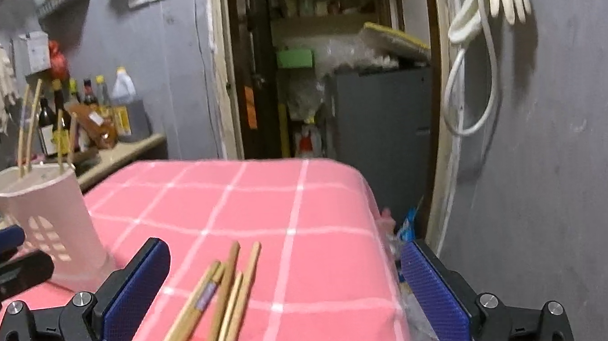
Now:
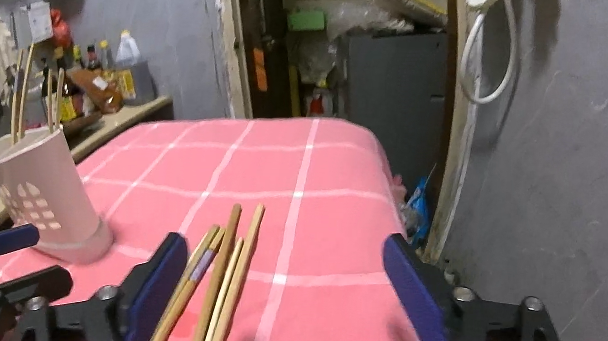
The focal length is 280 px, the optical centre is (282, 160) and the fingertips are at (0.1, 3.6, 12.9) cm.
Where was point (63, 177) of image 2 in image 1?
[74, 213]
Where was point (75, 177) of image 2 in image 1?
[85, 214]
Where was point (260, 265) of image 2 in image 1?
[259, 295]
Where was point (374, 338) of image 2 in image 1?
out of view
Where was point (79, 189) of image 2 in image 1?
[88, 225]
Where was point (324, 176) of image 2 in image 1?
[315, 215]
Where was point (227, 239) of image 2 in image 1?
[228, 272]
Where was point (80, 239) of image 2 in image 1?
[89, 271]
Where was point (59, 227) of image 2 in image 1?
[69, 259]
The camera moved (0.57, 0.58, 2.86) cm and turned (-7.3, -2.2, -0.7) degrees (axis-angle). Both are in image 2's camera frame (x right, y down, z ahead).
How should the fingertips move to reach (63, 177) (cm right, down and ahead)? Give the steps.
In image 1: (74, 213)
Lens distortion: too large to triangulate
Estimated depth ≈ 19.1 cm
Right of the camera ≈ -19.4 cm
Down from the camera ≈ 1.5 cm
From the fingertips = (right, down, depth) − fingertips = (-19.4, 1.5, 19.1) − (0.1, 3.6, 12.9) = (-19.5, -2.1, 6.2) cm
Is that point where the fingertips would close? no
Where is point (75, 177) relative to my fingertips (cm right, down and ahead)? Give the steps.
In image 1: (85, 214)
Lens distortion: too large to triangulate
Estimated depth ≈ 20.7 cm
Right of the camera ≈ -19.2 cm
Down from the camera ≈ 1.6 cm
From the fingertips = (right, down, depth) − fingertips = (-19.2, 1.6, 20.7) − (0.1, 3.6, 12.9) = (-19.3, -2.0, 7.8) cm
Is that point where the fingertips would close? no
